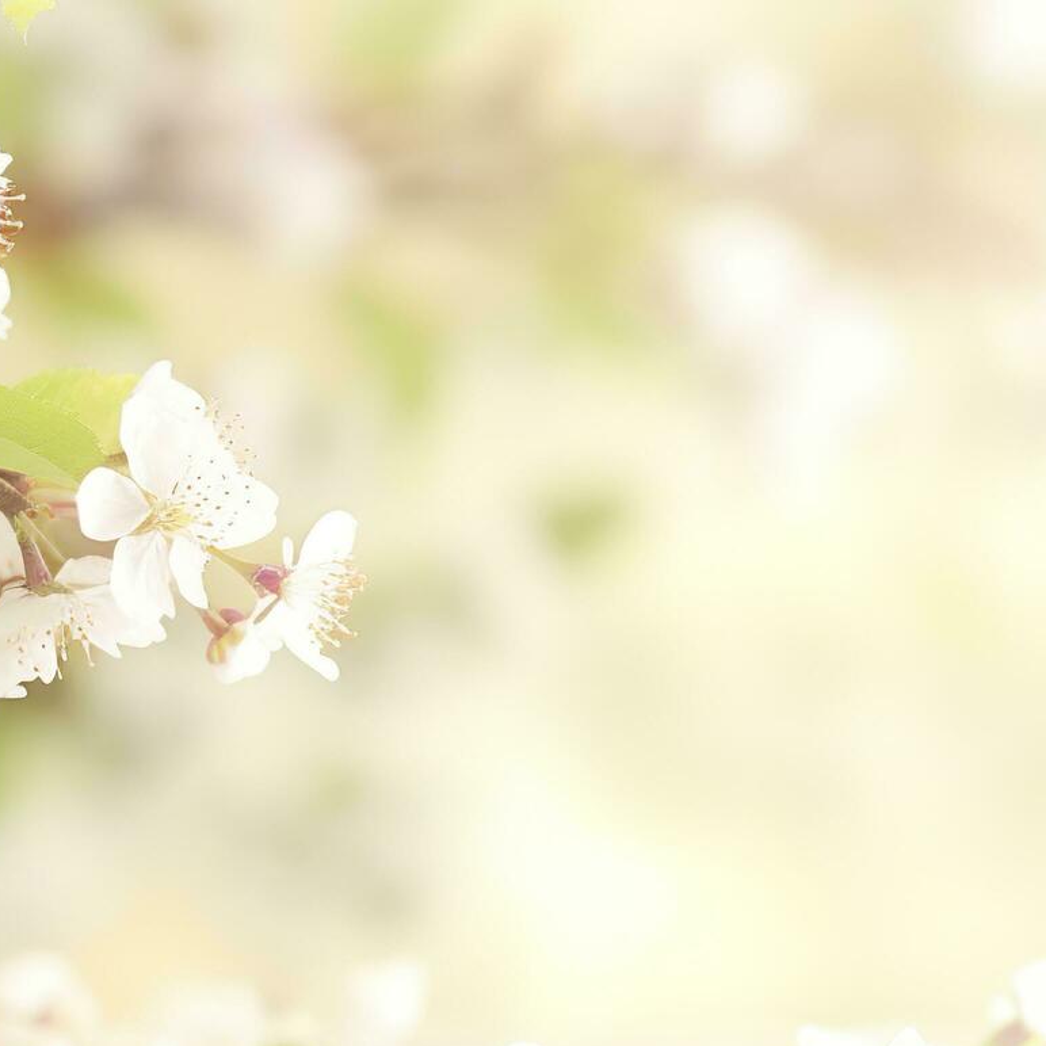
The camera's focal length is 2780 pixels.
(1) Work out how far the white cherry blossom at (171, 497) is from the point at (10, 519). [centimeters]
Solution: About 2.5 centimetres, straight-line.
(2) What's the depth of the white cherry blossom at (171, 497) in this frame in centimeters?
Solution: Close to 34.5 centimetres.
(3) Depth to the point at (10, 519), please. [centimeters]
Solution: The depth is 35.9 centimetres.
